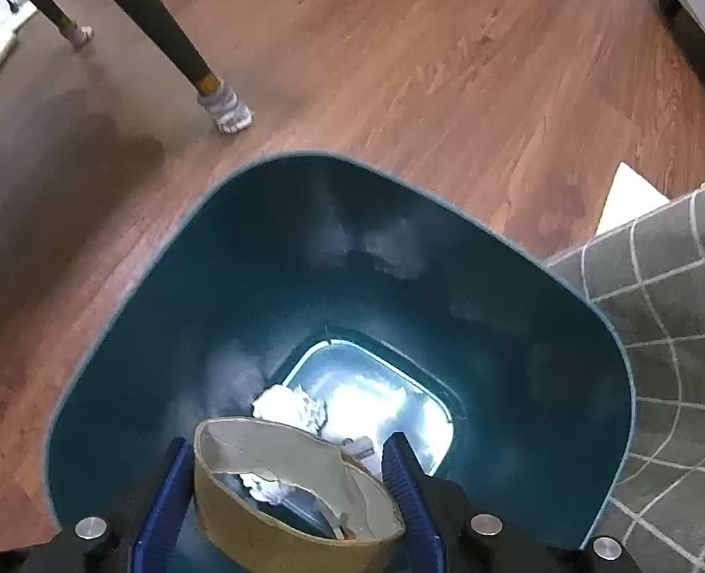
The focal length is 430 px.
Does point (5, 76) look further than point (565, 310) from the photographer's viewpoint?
Yes

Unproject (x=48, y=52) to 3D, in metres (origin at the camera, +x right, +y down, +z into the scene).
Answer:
(-0.673, -0.580, 0.709)

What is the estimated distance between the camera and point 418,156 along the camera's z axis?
53.9 cm

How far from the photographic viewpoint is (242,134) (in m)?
0.56

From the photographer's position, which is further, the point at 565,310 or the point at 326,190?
the point at 326,190

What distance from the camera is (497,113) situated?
0.57 meters

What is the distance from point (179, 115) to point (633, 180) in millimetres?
685

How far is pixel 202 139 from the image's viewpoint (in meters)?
0.56

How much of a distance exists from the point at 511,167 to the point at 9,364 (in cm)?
73.9

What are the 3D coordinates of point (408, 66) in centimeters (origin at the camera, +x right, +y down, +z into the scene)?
(9.6, -33.9, 60.2)

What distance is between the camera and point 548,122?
1.843 feet

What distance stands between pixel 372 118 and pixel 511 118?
0.671 feet

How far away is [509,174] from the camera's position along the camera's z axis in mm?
528

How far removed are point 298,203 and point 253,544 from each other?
0.578 feet

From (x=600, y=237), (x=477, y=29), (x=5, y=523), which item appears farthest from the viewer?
(x=477, y=29)

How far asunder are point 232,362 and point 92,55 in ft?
2.56

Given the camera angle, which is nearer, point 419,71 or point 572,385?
point 572,385

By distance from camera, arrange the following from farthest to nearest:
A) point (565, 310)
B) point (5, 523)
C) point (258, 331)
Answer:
1. point (5, 523)
2. point (258, 331)
3. point (565, 310)

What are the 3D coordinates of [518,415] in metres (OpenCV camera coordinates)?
(0.118, 0.085, 0.274)

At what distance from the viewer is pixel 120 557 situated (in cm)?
5.8

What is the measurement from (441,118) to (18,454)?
2.421 ft

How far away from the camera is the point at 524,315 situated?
0.21 meters

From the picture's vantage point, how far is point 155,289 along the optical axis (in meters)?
0.18
